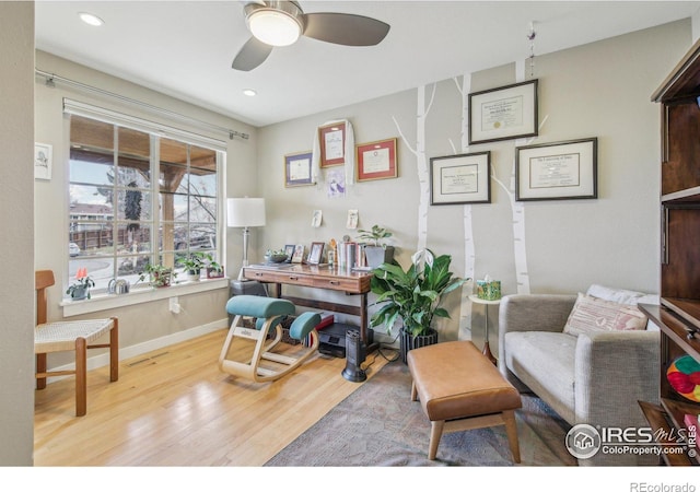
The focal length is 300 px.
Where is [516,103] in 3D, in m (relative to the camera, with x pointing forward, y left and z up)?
(2.35, -1.29, 1.11)

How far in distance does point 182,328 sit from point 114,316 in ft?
2.02

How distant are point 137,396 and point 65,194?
1.63 meters

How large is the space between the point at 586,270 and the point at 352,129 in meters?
2.35

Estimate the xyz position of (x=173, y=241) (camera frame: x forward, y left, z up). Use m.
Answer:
(3.15, 1.84, 0.05)

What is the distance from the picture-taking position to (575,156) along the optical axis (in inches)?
85.0

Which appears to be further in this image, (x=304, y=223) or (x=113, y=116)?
(x=304, y=223)

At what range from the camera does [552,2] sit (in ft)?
5.70

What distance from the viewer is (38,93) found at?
2.17 m

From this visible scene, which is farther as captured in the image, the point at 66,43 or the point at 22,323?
the point at 66,43

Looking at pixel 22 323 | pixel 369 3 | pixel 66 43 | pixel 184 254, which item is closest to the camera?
pixel 22 323

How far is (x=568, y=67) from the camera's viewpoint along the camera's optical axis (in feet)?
7.17

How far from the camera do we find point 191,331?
3.15 m

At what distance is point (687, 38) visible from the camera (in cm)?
186

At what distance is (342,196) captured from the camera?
10.5 ft

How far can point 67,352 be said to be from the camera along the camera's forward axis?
2.35 meters

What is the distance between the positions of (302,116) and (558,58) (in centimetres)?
239

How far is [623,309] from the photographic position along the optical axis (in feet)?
5.69

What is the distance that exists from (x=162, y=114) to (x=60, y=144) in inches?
33.8

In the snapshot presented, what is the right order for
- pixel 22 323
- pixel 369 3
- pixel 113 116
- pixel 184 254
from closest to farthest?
pixel 22 323 → pixel 369 3 → pixel 113 116 → pixel 184 254

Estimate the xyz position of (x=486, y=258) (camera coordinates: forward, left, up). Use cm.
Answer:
(252, -113, -10)

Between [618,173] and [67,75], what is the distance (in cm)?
405

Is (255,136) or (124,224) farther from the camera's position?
(255,136)
